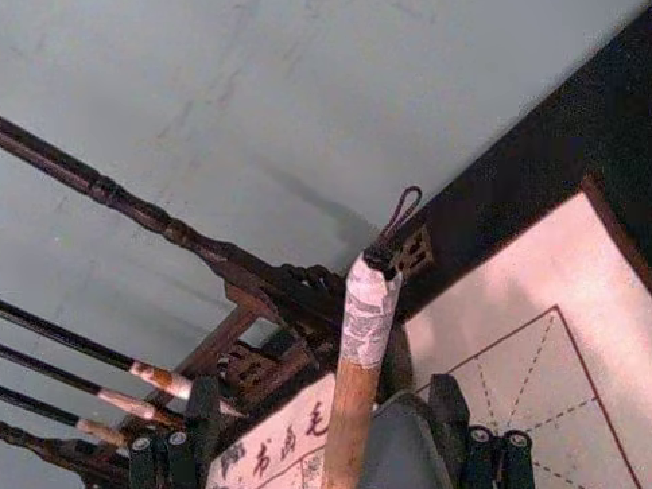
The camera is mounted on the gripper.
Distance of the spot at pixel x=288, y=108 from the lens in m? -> Around 0.36 metres
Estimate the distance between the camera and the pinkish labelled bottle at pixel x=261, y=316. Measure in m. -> I'd need a view that shows the pinkish labelled bottle, and this one doesn't.
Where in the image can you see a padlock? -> I don't see any padlock in this image.
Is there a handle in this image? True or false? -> True
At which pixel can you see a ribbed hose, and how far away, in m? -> I don't see the ribbed hose anywhere in the frame.
